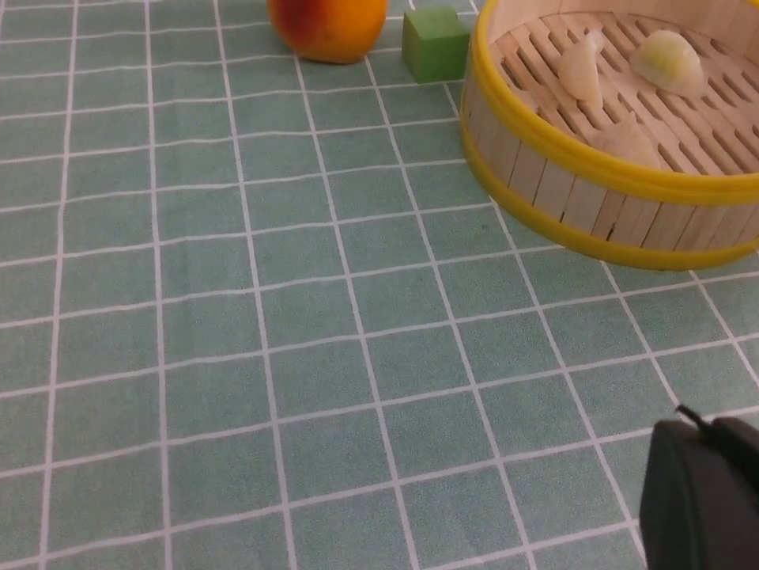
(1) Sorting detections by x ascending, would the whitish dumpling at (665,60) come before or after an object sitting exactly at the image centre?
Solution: after
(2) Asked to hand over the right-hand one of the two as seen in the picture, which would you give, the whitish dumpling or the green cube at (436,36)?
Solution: the whitish dumpling
